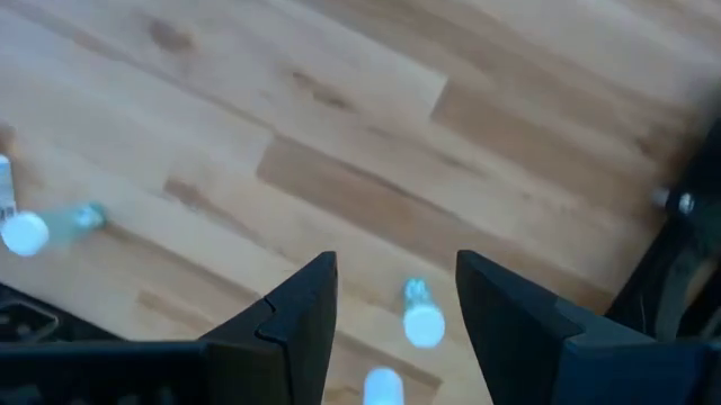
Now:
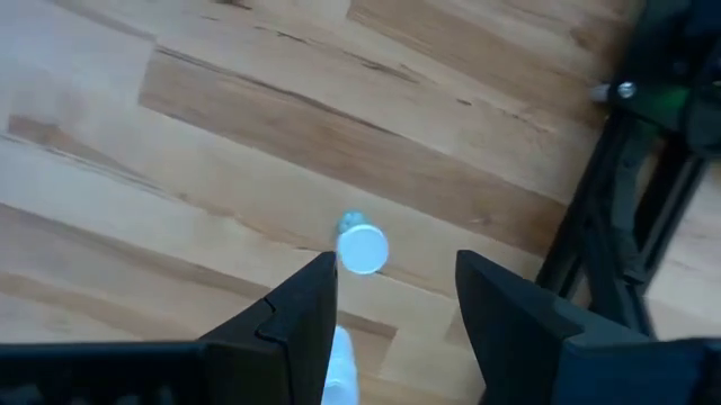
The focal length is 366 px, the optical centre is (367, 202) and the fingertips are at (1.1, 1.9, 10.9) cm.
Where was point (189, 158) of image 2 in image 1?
[289, 223]
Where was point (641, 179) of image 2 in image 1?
[693, 286]
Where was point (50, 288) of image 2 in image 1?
[176, 308]
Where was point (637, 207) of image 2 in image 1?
[687, 309]
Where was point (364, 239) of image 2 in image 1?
[426, 319]
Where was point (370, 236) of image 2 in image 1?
[431, 318]
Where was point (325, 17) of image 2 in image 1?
[411, 117]
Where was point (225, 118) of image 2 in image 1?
[321, 194]
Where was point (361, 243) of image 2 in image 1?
[423, 321]
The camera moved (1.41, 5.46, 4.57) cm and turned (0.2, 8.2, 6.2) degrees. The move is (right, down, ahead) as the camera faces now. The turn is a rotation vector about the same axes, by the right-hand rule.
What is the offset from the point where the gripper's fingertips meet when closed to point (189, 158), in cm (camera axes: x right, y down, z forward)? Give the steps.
In image 1: (289, 223)
Lens distortion: small
With the camera's turn undone = (289, 223) rotated by (-0.2, -8.2, -6.2) degrees = (235, 237)
Parallax in y = 237 - 158 = 79 px
Pixels from centre = 237 - 202 = 35 px
Depth = (focal length · move down - pixels from centre · move ahead) / parallax = (366 · 5.46 - 35 · 4.57) / 79 = (1998.36 - 159.95) / 79 = 1838.41 / 79 = 23.3 cm
Right of the camera = (x - centre x) · depth / focal length = (189 - 367) · 23.3 / 366 = -11.3 cm
Down from the camera = (y - centre y) · depth / focal length = (158 - 202) · 23.3 / 366 = -2.8 cm
From the fingertips = (right, down, depth) - fingertips = (-11.3, -2.8, 23.3) - (1.1, 1.9, 10.9) = (-12.4, -4.7, 12.4) cm
Would the fingertips close on that exact spot? no
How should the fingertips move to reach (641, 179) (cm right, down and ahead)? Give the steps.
In image 1: (693, 286)
Lens distortion: small
With the camera's turn undone = (693, 286) rotated by (-0.2, -8.2, -6.2) degrees = (616, 249)
Parallax in y = 249 - 179 = 70 px
Pixels from centre = 249 - 202 = 47 px
Depth = (focal length · move down - pixels from centre · move ahead) / parallax = (366 · 5.46 - 47 · 4.57) / 70 = (1998.36 - 214.79) / 70 = 1783.57 / 70 = 25.5 cm
Right of the camera ≈ 19.4 cm
Down from the camera ≈ -1.6 cm
From the fingertips = (right, down, depth) - fingertips = (19.4, -1.6, 25.5) - (1.1, 1.9, 10.9) = (18.3, -3.5, 14.6) cm
Would the fingertips close on that exact spot? no
